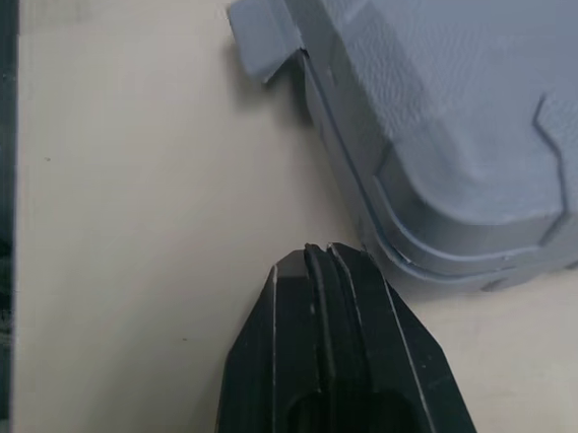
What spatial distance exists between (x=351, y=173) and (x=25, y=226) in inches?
3.37

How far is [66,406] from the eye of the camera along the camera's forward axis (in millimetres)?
87

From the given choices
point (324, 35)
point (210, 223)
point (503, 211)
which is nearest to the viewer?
point (503, 211)

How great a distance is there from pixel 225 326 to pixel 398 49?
7.0 centimetres

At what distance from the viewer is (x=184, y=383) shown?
0.291ft

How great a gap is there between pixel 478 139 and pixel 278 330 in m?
0.045

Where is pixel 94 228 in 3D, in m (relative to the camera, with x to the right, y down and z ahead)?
(-0.051, 0.003, 0.106)

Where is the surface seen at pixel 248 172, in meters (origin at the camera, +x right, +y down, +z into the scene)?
(-0.012, -0.013, 0.116)

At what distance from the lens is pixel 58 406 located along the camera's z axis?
87 mm

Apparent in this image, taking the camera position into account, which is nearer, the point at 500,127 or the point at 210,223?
the point at 500,127

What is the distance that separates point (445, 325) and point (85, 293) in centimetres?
8.7

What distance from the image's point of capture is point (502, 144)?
0.066 metres

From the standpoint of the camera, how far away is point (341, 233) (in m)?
0.103

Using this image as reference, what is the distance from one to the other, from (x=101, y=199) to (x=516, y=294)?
0.366 feet

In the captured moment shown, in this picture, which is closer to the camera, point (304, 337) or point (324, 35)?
point (304, 337)

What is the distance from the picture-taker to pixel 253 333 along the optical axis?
2.62 inches

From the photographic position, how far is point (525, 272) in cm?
7.7

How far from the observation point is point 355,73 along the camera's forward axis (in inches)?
2.94

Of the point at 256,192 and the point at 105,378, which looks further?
the point at 256,192

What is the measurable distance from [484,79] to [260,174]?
6.3 centimetres

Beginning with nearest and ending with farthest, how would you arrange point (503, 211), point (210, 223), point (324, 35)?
point (503, 211)
point (324, 35)
point (210, 223)

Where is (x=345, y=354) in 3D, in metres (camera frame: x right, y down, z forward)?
(0.009, 0.021, 0.060)

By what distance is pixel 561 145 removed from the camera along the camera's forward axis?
6.6cm
